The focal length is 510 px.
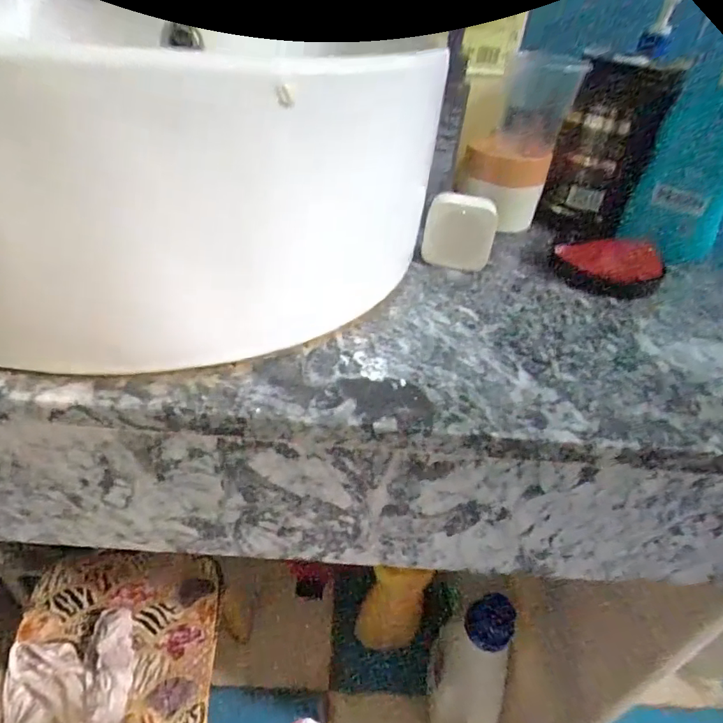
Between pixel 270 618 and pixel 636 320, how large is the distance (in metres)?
0.744

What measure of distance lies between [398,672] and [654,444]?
676 mm

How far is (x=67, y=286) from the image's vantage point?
269 millimetres

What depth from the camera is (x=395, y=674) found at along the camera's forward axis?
2.548ft

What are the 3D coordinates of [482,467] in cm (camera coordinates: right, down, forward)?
(6.5, 5.7, 27.3)

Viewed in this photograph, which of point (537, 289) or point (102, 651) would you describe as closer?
point (537, 289)

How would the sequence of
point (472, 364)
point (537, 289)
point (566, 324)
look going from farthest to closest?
point (537, 289), point (566, 324), point (472, 364)

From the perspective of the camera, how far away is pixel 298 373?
28.1 cm

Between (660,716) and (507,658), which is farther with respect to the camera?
(660,716)

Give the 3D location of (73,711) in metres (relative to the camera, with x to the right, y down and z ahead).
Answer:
(-0.278, 0.338, 0.490)

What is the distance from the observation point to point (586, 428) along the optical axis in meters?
0.270

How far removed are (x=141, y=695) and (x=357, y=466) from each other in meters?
0.444

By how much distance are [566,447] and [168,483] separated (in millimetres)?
217

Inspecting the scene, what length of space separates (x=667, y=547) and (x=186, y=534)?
0.978 ft

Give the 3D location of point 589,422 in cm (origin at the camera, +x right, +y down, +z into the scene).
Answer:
(12.3, 3.3, 27.3)

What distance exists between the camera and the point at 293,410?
25.9 centimetres

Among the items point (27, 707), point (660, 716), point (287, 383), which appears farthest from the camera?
point (660, 716)

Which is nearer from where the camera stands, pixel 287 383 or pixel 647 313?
pixel 287 383

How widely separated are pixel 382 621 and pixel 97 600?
421 mm

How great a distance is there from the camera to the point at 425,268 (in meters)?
0.403

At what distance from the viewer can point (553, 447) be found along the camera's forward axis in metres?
0.264

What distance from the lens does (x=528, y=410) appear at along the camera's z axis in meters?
0.275

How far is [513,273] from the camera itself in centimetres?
41.2
